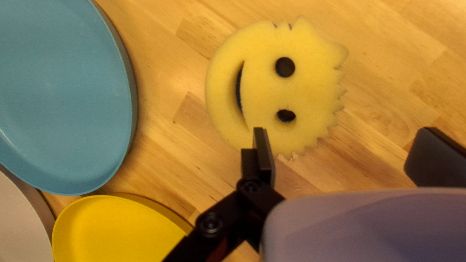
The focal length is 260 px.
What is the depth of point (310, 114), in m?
0.180
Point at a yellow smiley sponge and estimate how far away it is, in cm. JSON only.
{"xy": [301, 92], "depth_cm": 17.8}
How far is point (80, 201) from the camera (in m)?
0.304
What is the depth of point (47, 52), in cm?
27.8
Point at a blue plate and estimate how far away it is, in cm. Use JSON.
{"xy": [62, 97], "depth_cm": 29.1}
